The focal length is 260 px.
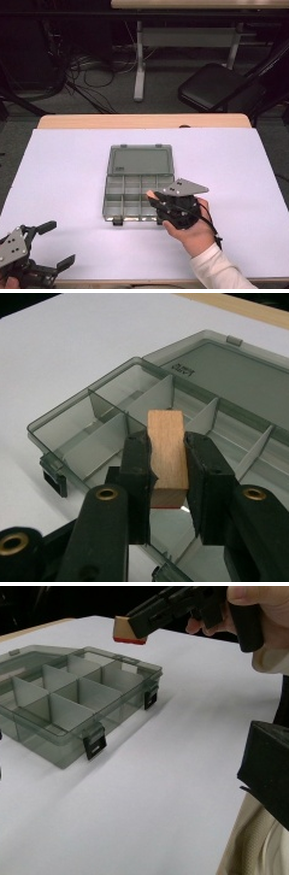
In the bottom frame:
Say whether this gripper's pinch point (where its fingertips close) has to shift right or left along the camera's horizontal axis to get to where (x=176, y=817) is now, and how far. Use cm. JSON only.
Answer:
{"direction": "right", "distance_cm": 3.2}

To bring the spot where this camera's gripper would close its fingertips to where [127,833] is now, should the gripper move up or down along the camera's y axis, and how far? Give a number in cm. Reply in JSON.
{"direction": "down", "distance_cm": 7.5}

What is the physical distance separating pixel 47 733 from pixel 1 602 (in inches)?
69.60

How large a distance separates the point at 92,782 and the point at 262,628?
24.5 cm

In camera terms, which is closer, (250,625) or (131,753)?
(131,753)

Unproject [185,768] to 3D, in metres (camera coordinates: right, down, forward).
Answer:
(0.039, 0.037, 0.264)

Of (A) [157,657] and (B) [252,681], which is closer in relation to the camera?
(B) [252,681]

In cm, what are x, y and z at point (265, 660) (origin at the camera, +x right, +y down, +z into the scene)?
(13.7, -8.2, 32.6)

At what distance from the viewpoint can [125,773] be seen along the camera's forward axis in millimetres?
247

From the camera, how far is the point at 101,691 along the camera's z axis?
0.30m

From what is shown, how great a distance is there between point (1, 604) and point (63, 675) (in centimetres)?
162.3

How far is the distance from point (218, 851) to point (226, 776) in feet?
0.27

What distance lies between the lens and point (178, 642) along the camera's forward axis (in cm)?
59.3

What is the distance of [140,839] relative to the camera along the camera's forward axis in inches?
7.65

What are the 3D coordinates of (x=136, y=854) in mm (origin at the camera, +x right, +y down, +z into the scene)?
(-6, 88, 184)

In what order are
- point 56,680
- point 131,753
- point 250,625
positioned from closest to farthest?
point 131,753 < point 250,625 < point 56,680

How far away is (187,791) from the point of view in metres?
0.24

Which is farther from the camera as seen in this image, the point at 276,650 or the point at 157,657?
the point at 157,657

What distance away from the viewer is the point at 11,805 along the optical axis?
19.8 cm

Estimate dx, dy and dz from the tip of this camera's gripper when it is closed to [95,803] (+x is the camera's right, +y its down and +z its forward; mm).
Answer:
(-33, 59, 102)

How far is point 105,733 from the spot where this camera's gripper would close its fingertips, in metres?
0.17

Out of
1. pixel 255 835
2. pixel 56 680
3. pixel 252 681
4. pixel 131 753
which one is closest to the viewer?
pixel 255 835

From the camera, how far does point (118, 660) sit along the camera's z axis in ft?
1.23

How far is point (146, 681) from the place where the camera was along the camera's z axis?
0.32m

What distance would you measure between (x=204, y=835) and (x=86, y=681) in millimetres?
201

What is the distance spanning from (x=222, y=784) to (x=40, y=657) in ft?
1.17

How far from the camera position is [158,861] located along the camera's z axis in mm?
183
